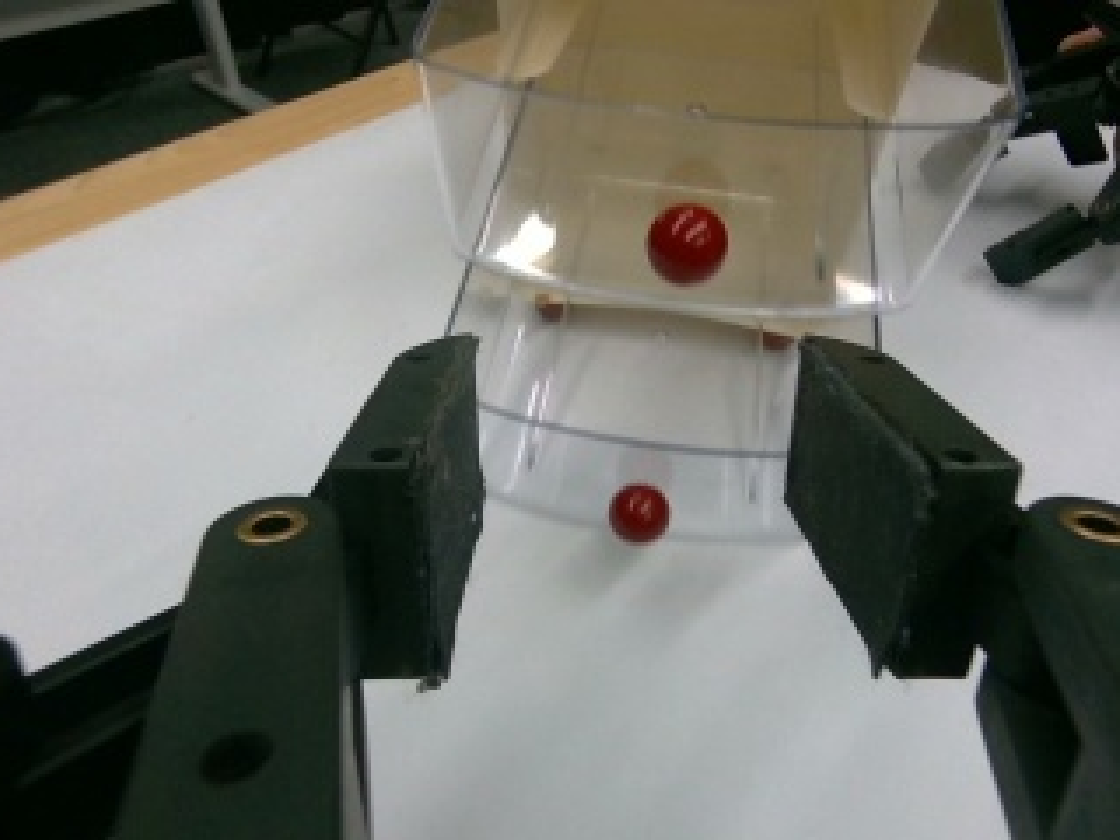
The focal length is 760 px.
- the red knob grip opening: 1.6 cm
